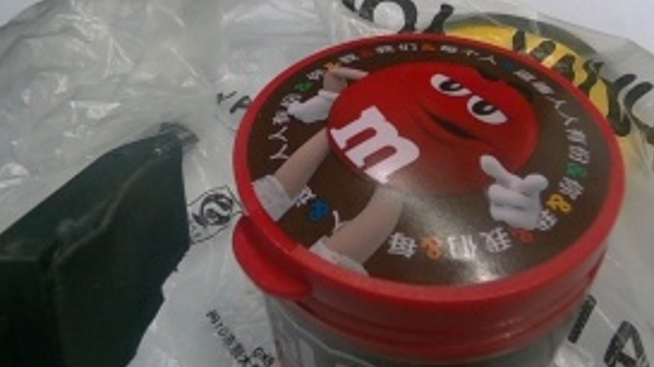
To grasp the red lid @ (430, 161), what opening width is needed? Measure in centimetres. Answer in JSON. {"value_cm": 5.7}
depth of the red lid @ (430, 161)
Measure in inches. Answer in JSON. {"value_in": 3.1}
